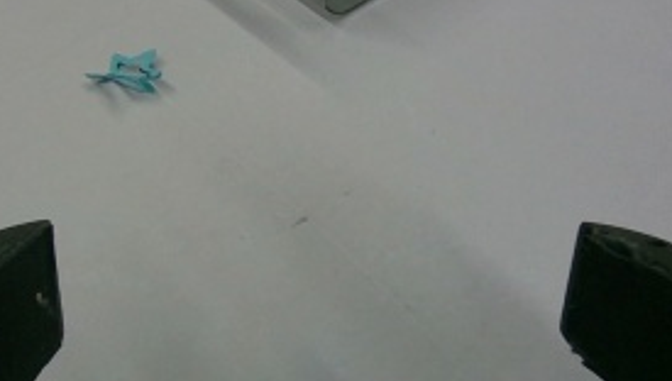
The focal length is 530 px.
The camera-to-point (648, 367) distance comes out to 3 inches.
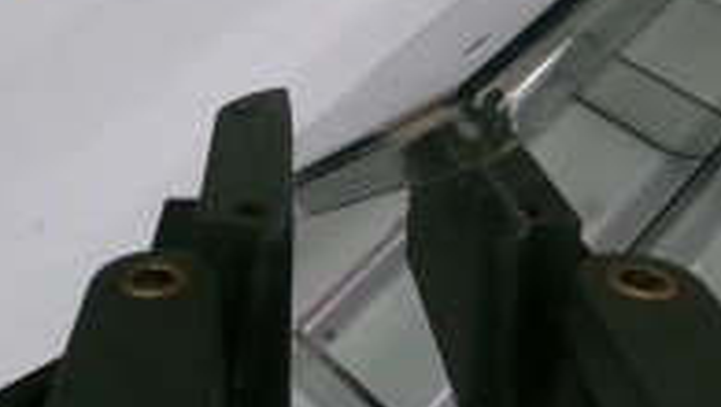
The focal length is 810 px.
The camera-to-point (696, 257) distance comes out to 9 inches.
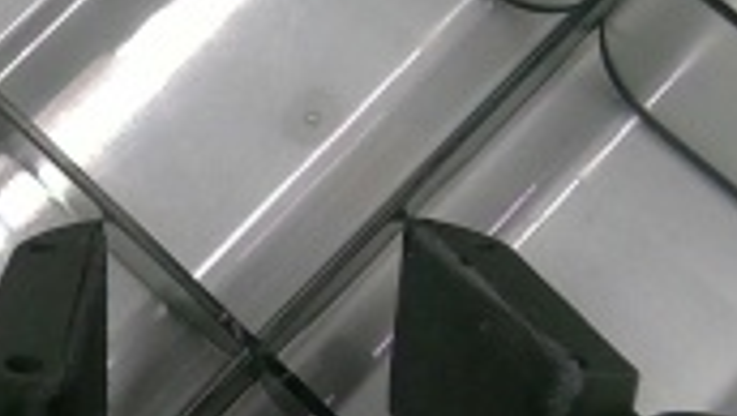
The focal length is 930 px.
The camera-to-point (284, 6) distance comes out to 5 inches.
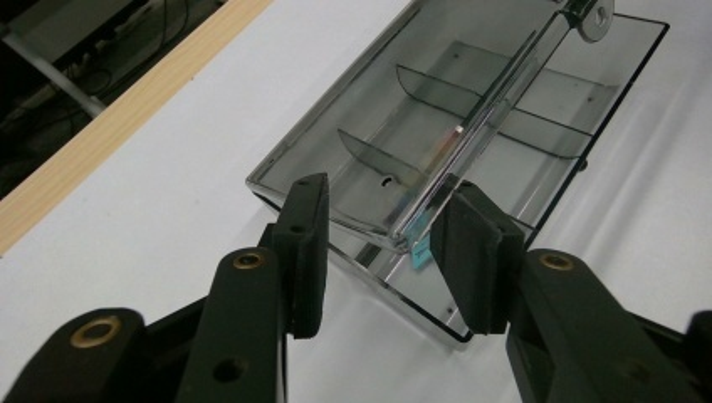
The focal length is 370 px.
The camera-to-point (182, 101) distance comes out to 12 inches.
